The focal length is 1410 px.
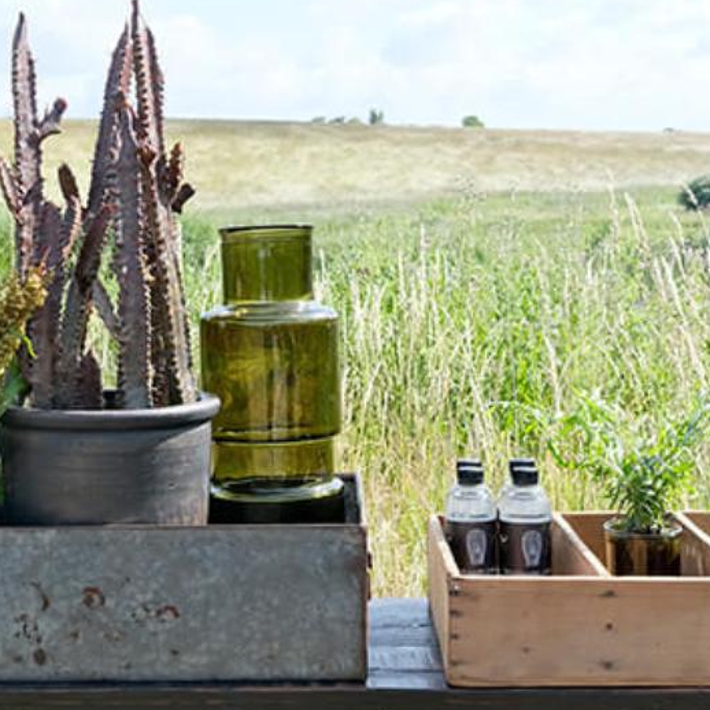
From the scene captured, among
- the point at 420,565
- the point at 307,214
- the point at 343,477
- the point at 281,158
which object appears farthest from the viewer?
the point at 281,158

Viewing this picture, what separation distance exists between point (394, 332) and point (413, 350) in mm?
198

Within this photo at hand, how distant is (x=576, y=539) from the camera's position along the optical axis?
177 cm

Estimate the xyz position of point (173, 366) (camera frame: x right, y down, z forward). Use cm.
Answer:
(-21, 1, 164)

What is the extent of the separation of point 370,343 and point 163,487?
12.7 feet

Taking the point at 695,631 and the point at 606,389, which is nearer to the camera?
the point at 695,631

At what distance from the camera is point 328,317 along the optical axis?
172 centimetres

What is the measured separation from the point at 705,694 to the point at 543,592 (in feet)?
0.72

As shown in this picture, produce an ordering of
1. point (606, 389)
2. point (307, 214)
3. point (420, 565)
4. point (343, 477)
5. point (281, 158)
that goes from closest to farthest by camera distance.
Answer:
point (343, 477), point (420, 565), point (606, 389), point (307, 214), point (281, 158)

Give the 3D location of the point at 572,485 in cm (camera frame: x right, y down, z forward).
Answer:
(56, 34, 362)

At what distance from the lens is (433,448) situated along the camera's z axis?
15.4 ft

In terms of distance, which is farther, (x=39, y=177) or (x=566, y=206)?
(x=566, y=206)

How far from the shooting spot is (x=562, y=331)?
5.04 metres

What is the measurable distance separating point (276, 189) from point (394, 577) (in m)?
26.8

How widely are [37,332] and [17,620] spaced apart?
0.33m

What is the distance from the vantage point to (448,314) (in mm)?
5317

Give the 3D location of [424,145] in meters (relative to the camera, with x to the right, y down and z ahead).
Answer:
(1.67, -5.05, 34.10)

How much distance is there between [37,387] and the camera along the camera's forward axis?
5.29 ft

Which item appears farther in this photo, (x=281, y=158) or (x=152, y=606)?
(x=281, y=158)

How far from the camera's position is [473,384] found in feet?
12.4

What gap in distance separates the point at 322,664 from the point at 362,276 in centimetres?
505

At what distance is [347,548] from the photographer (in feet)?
5.06

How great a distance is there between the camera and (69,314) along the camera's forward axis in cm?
162
